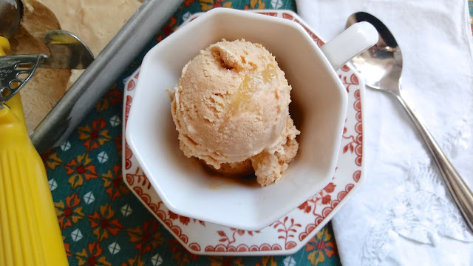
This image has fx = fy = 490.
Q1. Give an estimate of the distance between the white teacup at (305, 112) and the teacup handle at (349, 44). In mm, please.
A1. about 38 millimetres

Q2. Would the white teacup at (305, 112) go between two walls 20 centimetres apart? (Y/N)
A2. Y

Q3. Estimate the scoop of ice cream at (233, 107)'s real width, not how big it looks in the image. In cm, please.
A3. about 5.0 centimetres

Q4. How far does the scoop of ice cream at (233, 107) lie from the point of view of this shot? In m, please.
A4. about 0.199 metres

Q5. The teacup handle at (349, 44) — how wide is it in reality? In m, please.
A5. about 0.012 metres

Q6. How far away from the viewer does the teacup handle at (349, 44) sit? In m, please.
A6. about 0.209 metres

